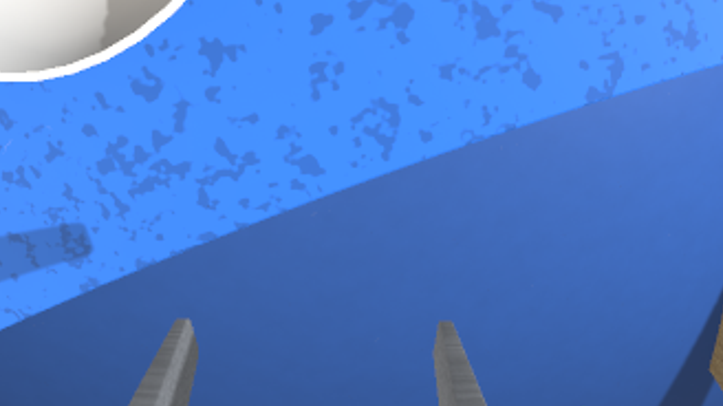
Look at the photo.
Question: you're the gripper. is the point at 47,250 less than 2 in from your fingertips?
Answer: no

